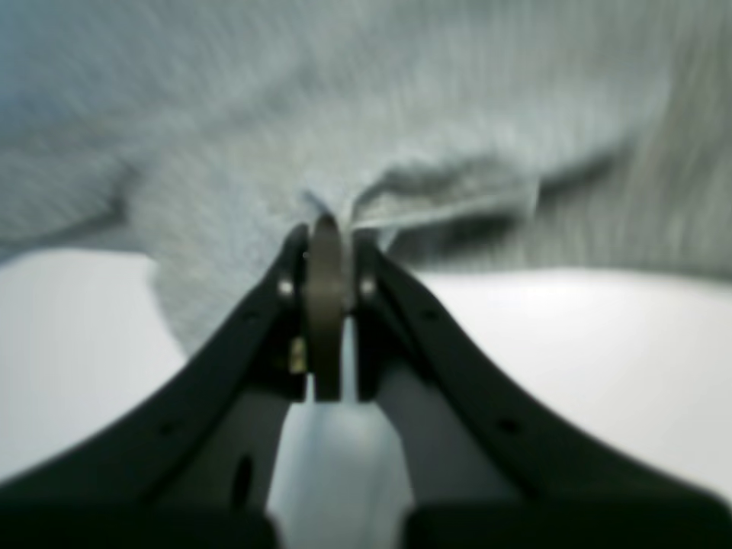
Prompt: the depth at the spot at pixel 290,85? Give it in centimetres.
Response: It's roughly 16.5 cm from the lens.

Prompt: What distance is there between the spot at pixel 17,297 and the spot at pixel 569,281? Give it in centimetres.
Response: approx 25.8 cm

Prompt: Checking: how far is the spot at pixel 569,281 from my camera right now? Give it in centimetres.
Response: About 14.5 cm.

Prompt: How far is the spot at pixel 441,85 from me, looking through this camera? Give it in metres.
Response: Depth: 0.154 m.

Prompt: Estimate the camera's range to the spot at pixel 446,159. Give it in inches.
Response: The camera is 5.5 in from the spot at pixel 446,159.

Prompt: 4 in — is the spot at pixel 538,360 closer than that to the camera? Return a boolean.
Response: False

